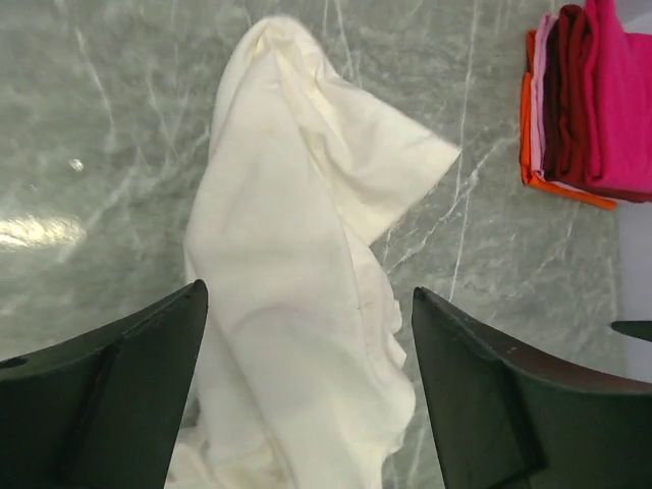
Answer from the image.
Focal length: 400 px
Operator: gripper pushed 30 centimetres where it points... still short of the cloth near (318, 165)? Yes or no?
Robot: no
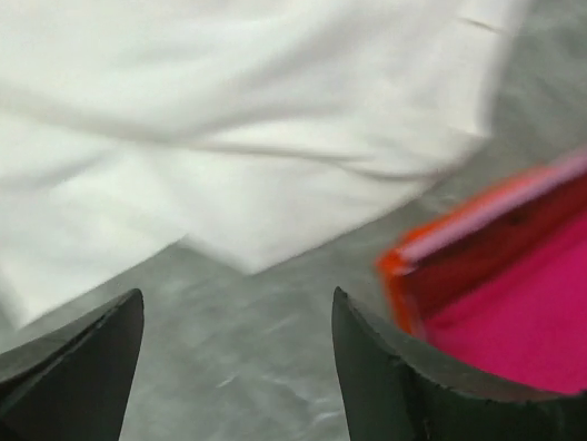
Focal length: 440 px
Operator: gripper pushed 10 centimetres where it points... still short of the cloth near (246, 120)? Yes or no?
Robot: yes
